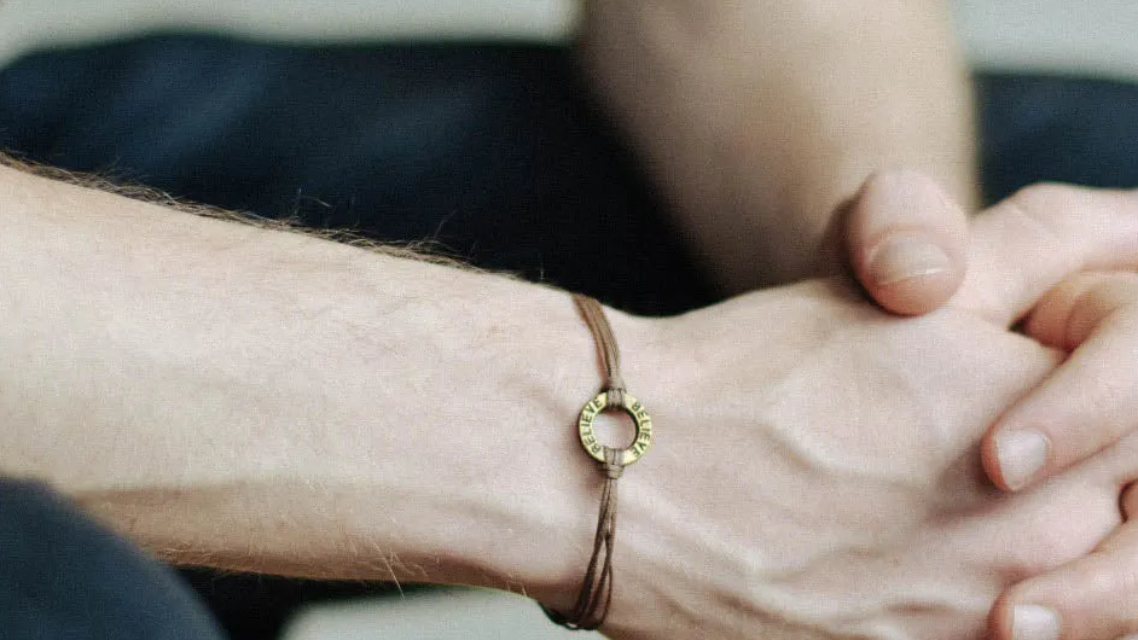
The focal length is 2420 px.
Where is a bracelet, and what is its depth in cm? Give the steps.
Pixel: (610, 473)
Edges: (591, 629), (598, 304)
Size in pixels = √((598 − 591)² + (629 − 304)²) = 325 px
True size ≈ 6.2 cm
Depth = focal length × true size / size in pixels = 2420 × 6.2 / 325 = 46.2 cm
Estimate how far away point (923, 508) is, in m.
0.47
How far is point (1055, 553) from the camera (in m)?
0.47
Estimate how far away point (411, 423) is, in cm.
44.4
